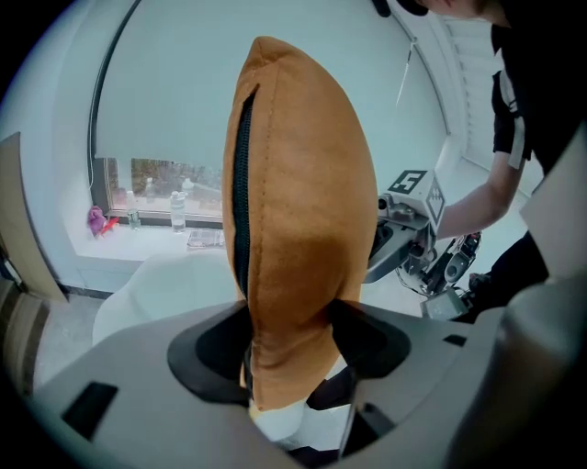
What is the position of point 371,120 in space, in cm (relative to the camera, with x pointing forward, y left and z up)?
(70.0, -52.4, 76.6)

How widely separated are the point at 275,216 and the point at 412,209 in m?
0.189

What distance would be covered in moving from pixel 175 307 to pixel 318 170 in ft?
1.960

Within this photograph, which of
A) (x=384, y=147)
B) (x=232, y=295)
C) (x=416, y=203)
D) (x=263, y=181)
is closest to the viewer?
(x=263, y=181)

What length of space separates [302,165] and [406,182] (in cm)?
19.1

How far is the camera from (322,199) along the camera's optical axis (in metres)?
0.073

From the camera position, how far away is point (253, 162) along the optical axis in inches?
2.42

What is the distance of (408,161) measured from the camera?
3.308ft

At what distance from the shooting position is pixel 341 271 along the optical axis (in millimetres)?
84

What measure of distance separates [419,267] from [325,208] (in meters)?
0.241

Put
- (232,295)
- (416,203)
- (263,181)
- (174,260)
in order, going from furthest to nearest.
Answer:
(232,295) → (174,260) → (416,203) → (263,181)

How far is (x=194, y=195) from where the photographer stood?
0.835 meters

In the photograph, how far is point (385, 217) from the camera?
7.43 inches

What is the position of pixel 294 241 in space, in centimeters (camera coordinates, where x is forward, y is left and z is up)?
(7.0, 0.0, -0.4)

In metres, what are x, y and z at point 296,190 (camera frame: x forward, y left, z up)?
(0.068, -0.001, 0.022)

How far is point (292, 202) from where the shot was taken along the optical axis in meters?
0.069

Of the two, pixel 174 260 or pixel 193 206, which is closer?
pixel 174 260

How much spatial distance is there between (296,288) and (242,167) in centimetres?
7.0

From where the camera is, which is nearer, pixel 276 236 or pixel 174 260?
pixel 276 236

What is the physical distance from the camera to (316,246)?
74mm

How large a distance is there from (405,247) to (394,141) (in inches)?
48.93

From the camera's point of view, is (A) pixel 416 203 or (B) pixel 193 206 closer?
(A) pixel 416 203

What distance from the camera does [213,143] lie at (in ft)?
1.714
